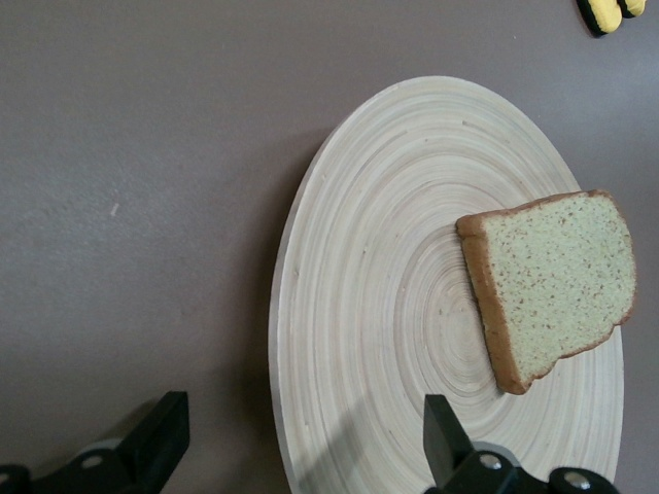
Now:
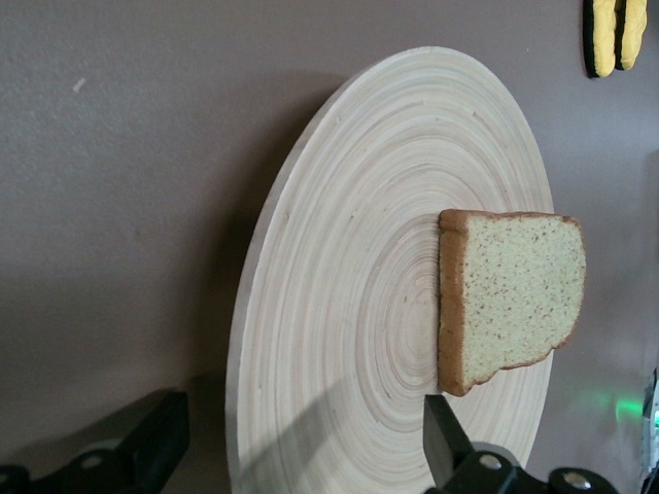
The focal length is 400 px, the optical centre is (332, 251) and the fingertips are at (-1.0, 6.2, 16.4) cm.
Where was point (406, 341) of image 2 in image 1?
[451, 351]
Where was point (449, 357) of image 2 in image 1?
[500, 358]
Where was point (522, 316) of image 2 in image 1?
[569, 301]
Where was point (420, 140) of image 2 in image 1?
[415, 163]
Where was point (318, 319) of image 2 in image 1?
[353, 351]
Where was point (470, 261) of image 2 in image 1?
[496, 261]
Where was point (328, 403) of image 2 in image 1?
[382, 425]
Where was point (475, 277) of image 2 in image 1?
[505, 275]
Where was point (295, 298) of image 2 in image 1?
[323, 339]
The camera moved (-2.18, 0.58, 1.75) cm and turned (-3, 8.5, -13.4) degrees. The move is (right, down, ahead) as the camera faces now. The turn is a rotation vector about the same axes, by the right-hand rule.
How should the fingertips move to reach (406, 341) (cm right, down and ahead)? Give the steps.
Match in image 1: (451, 351)
Lens distortion: small
Without the rotation = (451, 351) rotated by (3, -8.5, 13.4) degrees = (365, 344)
Parallax in x = 365 − 406 = -41 px
Pixels from centre = 365 − 332 = 33 px
Depth = (focal length × move right − pixels from centre × move ahead) ÷ parallax = (400 × (-2.18) − 33 × 1.75) ÷ (-41) = (-872 − 57.75) ÷ (-41) = -929.75 ÷ (-41) = 22.7 cm
Right of the camera = (x − centre x) × depth ÷ focal length = (406 − 332) × 22.7 ÷ 400 = 4.2 cm
Down from the camera = (y − centre y) × depth ÷ focal length = (341 − 251) × 22.7 ÷ 400 = 5.1 cm
Offset = (right, down, depth) − fingertips = (4.2, 5.1, 22.7) − (-1.0, 6.2, 16.4) = (5.2, -1.1, 6.3) cm
If I closed now, would that point be between the fingertips? no
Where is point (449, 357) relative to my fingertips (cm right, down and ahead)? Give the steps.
Match in image 1: (500, 358)
Lens distortion: small
Without the rotation = (500, 358) rotated by (3, -8.5, 13.4) degrees = (408, 359)
Parallax in x = 408 − 449 = -41 px
Pixels from centre = 408 − 332 = 76 px
Depth = (focal length × move right − pixels from centre × move ahead) ÷ parallax = (400 × (-2.18) − 76 × 1.75) ÷ (-41) = (-872 − 133) ÷ (-41) = -1005 ÷ (-41) = 24.5 cm
Right of the camera = (x − centre x) × depth ÷ focal length = (449 − 332) × 24.5 ÷ 400 = 7.2 cm
Down from the camera = (y − centre y) × depth ÷ focal length = (357 − 251) × 24.5 ÷ 400 = 6.5 cm
Offset = (right, down, depth) − fingertips = (7.2, 6.5, 24.5) − (-1.0, 6.2, 16.4) = (8.2, 0.3, 8.1) cm
If I closed now, would that point be between the fingertips? no
